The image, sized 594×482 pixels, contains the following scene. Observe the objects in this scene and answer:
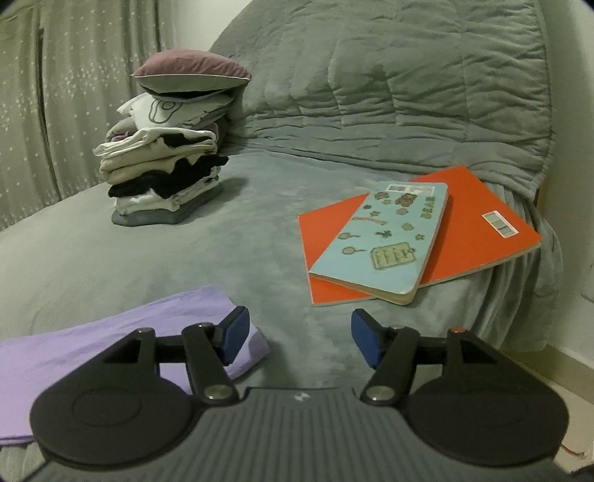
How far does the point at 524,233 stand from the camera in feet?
0.681

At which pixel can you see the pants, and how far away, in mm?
(111, 334), 183 mm

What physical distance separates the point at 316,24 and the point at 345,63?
0.677 feet

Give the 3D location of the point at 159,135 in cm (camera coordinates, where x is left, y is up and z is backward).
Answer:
(22.1, 17.4, -37.4)

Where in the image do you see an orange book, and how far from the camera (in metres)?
[479, 230], 0.228 metres

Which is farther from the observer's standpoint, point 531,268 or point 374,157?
point 374,157

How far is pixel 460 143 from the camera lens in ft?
1.050

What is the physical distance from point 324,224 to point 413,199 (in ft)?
0.327

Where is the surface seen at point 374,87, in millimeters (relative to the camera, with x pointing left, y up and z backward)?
(-127, 272, -410)

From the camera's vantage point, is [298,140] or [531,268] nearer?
[531,268]

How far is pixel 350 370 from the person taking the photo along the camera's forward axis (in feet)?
0.482

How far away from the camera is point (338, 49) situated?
449 millimetres

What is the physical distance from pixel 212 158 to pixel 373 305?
1.363ft

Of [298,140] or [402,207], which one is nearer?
[402,207]

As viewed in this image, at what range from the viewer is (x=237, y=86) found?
0.879 m

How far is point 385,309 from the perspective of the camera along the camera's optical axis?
18.7 centimetres

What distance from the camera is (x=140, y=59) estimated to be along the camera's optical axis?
1.814m

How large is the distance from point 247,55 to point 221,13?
67.9cm

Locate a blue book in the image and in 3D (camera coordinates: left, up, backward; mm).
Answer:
(386, 241), at (-74, 4, -231)

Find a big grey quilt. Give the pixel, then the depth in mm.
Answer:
(408, 93), 362 mm

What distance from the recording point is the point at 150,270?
0.921 feet
